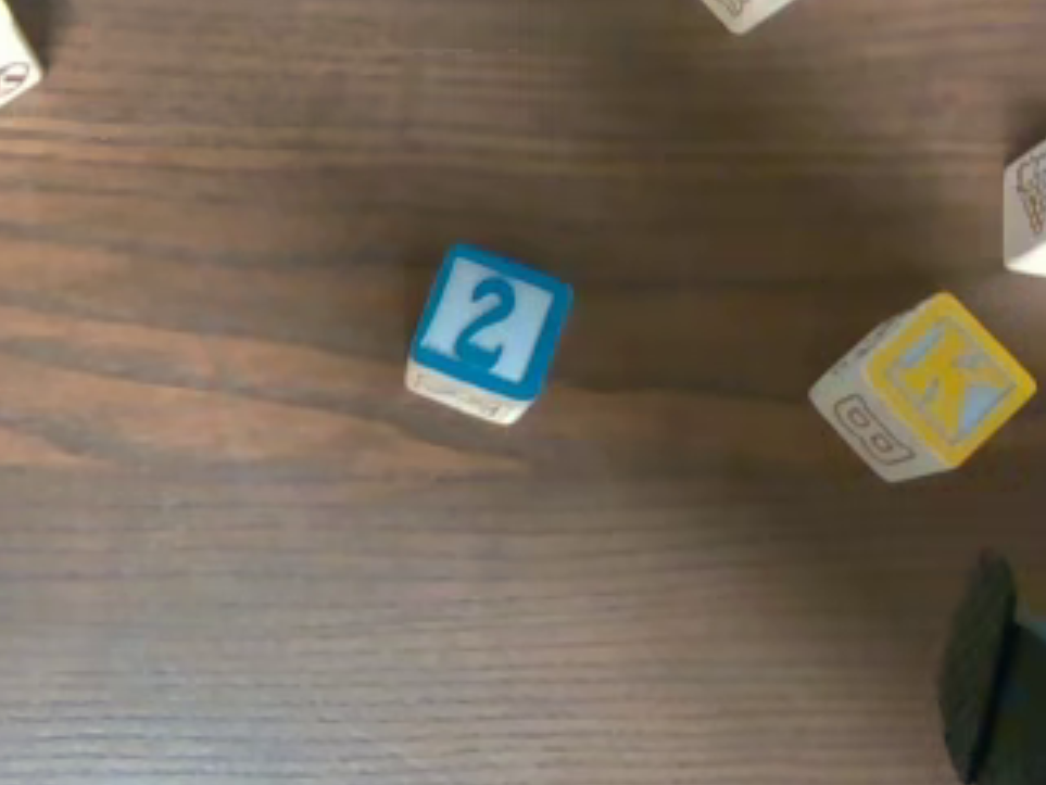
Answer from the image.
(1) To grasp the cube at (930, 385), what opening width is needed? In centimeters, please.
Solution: I'd put it at 4.0 cm.
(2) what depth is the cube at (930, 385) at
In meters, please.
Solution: I'd say 0.236 m.
